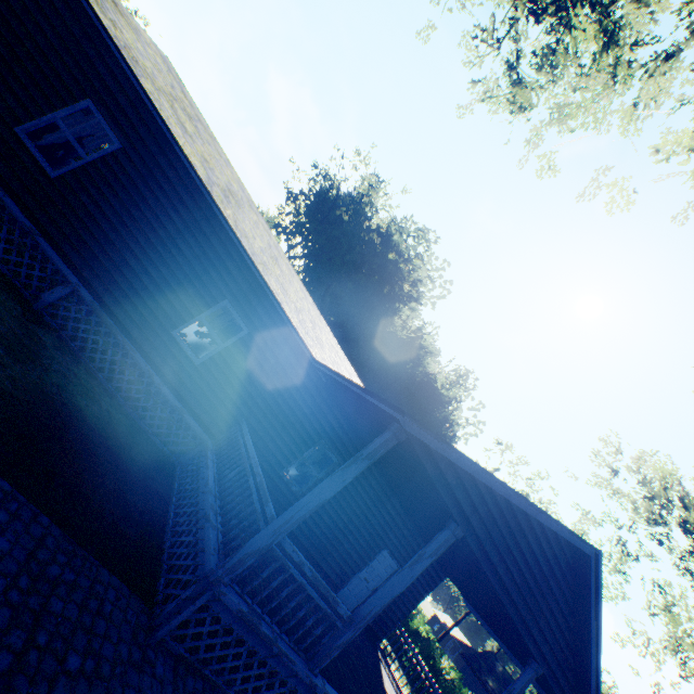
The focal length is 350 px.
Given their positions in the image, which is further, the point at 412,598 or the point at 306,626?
the point at 412,598

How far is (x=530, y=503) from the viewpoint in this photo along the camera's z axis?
623cm

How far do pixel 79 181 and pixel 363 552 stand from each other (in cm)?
1316

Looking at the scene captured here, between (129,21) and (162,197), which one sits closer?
(162,197)

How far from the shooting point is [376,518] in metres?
11.9

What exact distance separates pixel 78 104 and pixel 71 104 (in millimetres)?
139

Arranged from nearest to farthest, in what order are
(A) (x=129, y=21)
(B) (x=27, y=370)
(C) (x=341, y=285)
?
(B) (x=27, y=370)
(A) (x=129, y=21)
(C) (x=341, y=285)

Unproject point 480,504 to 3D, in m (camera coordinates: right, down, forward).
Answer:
(2.55, 3.01, 6.62)

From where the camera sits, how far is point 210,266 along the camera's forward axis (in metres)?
8.83

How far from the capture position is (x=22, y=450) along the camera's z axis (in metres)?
4.71

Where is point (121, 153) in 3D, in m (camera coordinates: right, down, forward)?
(-5.07, -4.36, 7.82)

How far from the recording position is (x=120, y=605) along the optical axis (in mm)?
4527

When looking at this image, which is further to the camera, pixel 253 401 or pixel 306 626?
pixel 253 401

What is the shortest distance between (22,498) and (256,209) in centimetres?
1157

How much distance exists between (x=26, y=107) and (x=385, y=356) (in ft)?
135

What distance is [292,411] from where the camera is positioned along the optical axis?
10.2 meters

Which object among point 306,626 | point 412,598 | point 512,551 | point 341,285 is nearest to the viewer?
point 306,626

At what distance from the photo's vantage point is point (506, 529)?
6996 millimetres

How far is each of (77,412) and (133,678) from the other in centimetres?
447

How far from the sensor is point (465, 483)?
21.0 feet

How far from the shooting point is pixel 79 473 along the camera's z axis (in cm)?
548

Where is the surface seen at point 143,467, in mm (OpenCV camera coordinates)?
(-4406, 2620, 7520)

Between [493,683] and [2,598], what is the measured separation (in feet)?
129
